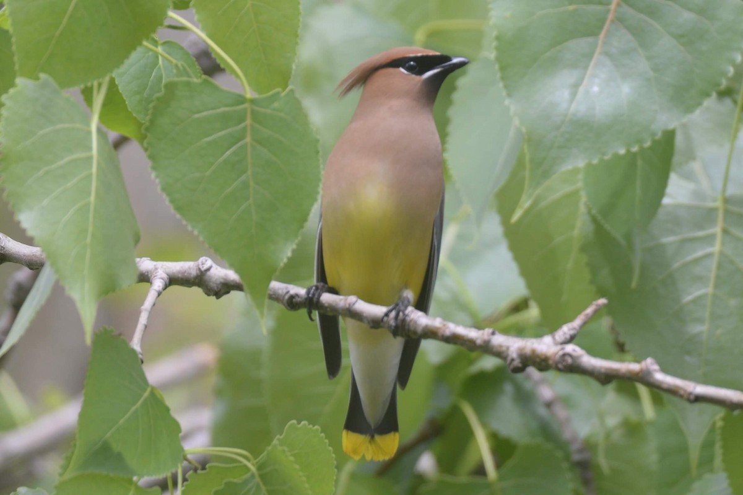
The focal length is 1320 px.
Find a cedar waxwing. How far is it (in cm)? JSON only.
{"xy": [382, 231], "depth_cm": 52.8}
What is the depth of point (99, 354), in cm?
37.8
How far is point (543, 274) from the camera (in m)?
0.53
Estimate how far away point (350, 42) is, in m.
0.61
